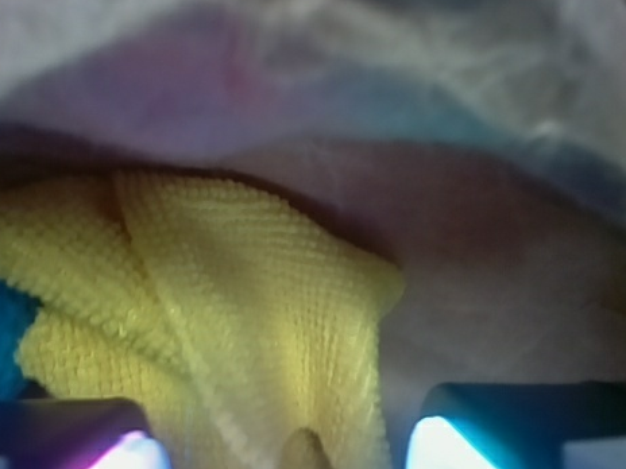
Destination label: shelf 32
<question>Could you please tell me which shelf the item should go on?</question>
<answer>Shelf 32</answer>
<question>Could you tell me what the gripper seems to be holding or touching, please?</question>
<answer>The yellow cloth lies between the dark parts at the bottom edge, but it isn't clear whether they are gripping it.</answer>
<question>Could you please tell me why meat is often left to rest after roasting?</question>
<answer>Resting helps the meat keep more of its juices when it is sliced.</answer>
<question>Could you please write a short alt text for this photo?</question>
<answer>A dim close-up of a crumpled, textured yellow cloth beside pale, translucent-looking material.</answer>
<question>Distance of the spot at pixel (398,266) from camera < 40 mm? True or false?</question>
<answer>false</answer>
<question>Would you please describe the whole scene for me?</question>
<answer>A ribbed yellow cloth lies folded on the left and in the centre, with a bit of blue at the left edge. Pale, translucent-looking material with purple and blue tints stretches across the top, above a dull brownish-grey surface. Dark shapes with bright, glowing patches sit at the bottom corners.</answer>
